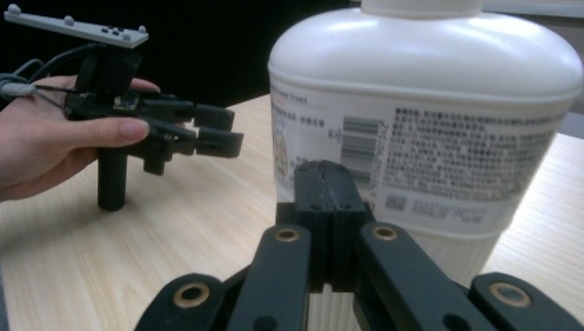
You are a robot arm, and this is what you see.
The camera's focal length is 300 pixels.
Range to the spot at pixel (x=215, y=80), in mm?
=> I'd estimate 1377 mm.
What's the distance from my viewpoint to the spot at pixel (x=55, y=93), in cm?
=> 22.8 cm or so.
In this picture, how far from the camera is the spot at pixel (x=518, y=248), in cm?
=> Roughly 25.2 cm.
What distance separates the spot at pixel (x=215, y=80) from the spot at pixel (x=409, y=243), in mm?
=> They're about 1422 mm apart.
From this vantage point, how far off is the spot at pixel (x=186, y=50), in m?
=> It's 1.225 m away.
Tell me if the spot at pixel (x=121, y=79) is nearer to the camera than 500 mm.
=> yes
